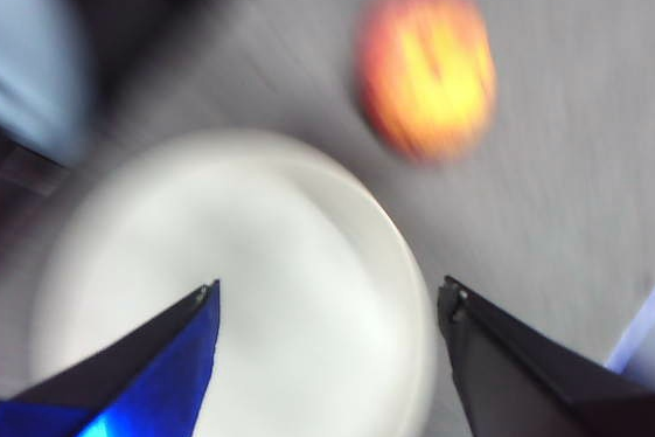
The plate at <239, 292> lies roughly 7.0 inches from the fingertips.
The apple at <426, 68> is located 7.7 inches from the end effector's fingertips.
